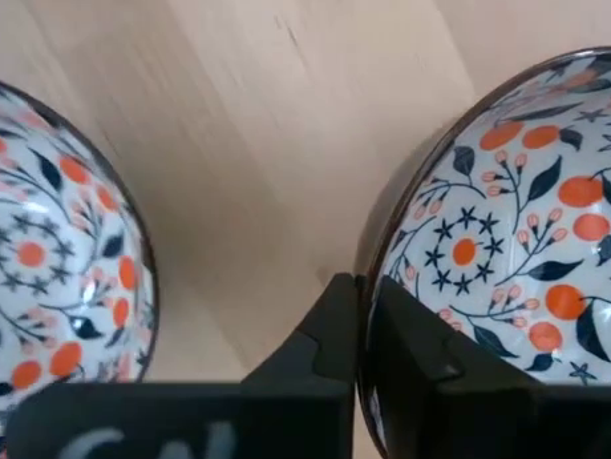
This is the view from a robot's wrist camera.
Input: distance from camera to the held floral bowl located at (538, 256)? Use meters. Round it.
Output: 0.15 m
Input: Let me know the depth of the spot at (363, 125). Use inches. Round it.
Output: 7 in
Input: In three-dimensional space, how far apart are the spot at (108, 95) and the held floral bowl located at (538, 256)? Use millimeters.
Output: 184 mm
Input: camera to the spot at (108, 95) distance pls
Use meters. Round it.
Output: 0.19 m
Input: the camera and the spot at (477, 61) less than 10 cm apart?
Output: No
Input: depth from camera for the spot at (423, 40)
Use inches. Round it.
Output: 7 in
